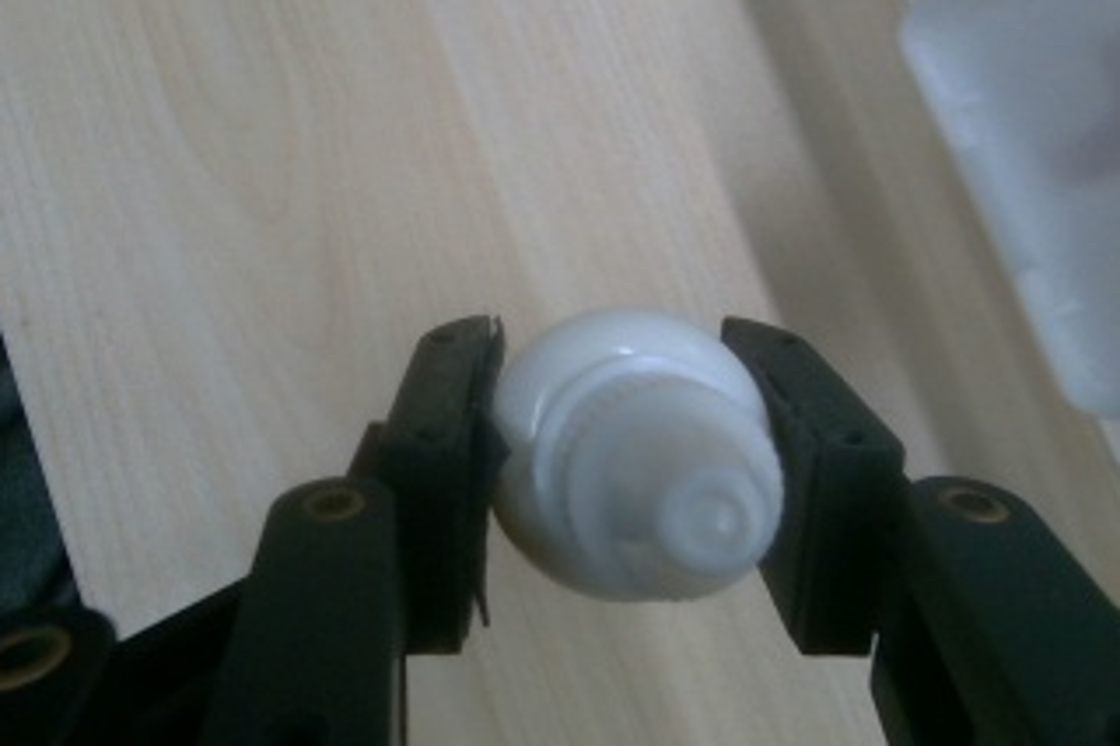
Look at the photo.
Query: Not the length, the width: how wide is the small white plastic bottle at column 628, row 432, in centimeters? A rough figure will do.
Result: Close to 3 centimeters.
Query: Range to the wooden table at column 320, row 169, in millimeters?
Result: I'd estimate 164 millimeters.
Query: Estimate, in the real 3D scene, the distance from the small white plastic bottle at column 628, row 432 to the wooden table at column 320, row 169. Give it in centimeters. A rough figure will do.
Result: 11 centimeters
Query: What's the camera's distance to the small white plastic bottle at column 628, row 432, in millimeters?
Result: 75 millimeters, roughly.
